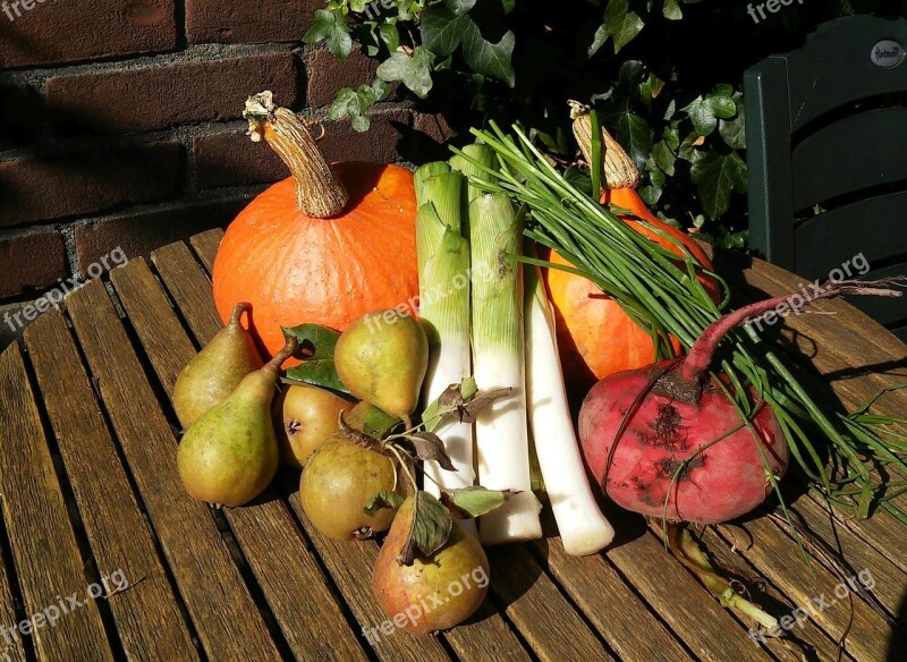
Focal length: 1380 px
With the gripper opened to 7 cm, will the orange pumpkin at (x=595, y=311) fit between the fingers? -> No
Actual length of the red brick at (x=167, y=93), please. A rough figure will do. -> 22 cm
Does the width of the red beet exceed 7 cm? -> Yes
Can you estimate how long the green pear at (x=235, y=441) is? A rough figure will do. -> 12 cm
